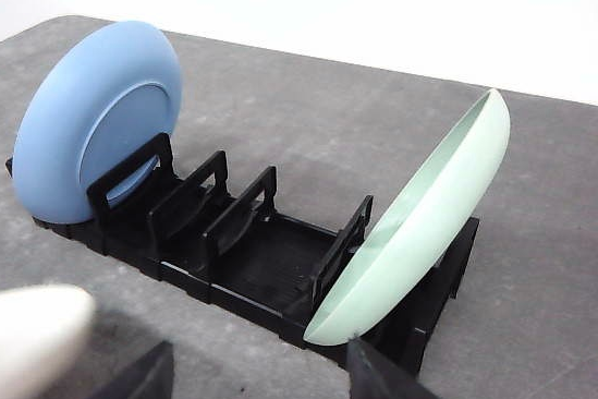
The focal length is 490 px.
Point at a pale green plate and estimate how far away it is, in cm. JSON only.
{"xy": [417, 228], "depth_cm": 24.4}
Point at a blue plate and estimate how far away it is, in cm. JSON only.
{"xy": [110, 95], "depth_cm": 38.8}
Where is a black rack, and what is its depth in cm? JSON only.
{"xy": [253, 261], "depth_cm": 45.3}
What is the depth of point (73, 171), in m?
0.402
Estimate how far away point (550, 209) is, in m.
0.488
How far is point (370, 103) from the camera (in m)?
0.664
